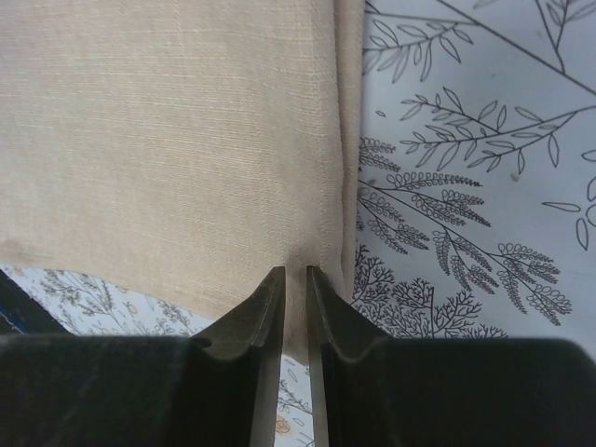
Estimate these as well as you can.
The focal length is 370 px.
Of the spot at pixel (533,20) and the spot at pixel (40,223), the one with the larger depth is the spot at pixel (40,223).
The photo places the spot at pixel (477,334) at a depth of 136 mm.
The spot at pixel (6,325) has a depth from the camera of 364 mm.
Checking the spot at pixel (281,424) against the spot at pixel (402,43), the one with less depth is the spot at pixel (402,43).
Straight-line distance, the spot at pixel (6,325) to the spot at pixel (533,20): 471 mm.
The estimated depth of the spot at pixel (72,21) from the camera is 148 mm.
